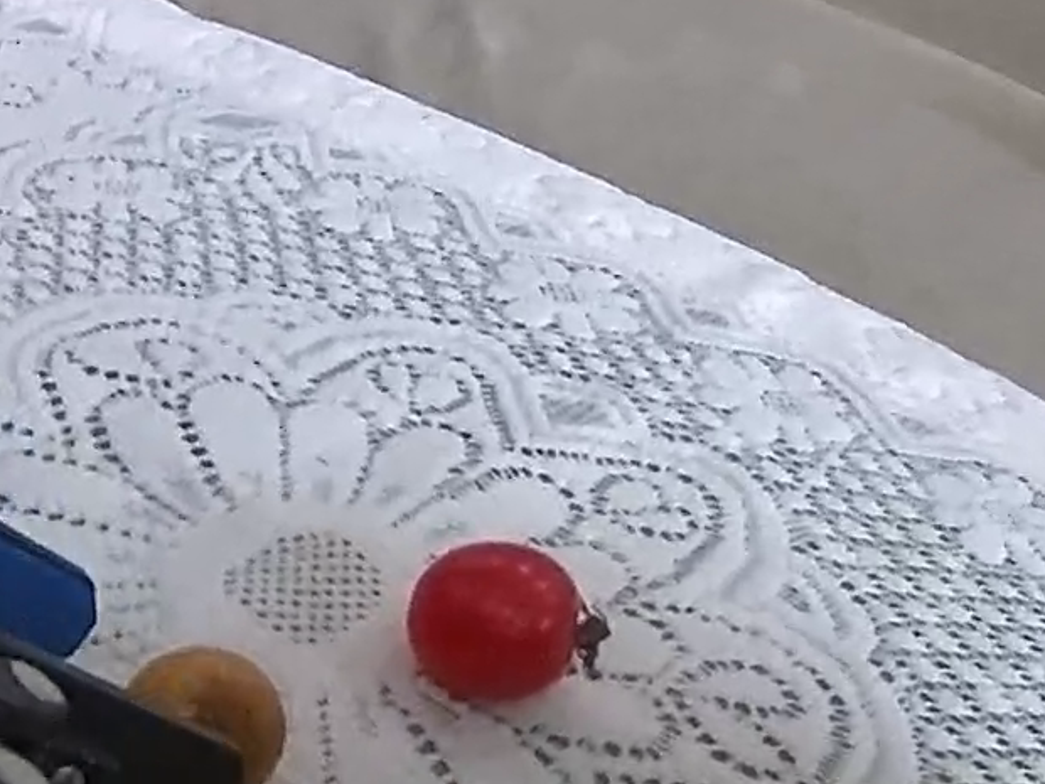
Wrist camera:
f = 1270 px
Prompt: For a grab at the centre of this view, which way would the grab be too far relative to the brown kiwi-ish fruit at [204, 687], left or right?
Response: right

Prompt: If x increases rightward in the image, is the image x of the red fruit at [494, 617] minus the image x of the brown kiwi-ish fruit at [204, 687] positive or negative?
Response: positive

